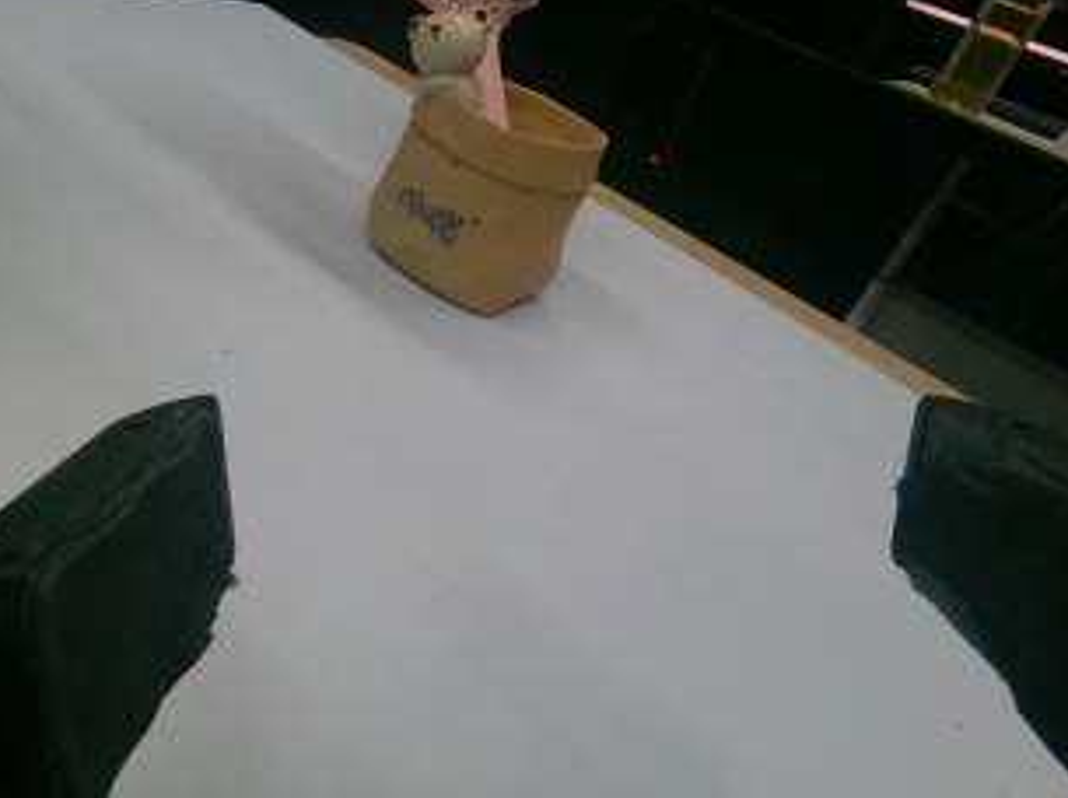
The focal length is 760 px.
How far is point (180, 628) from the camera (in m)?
0.08
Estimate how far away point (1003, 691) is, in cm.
22.8
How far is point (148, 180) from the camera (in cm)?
32.2
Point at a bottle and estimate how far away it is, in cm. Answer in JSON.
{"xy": [1003, 19], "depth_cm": 104.3}
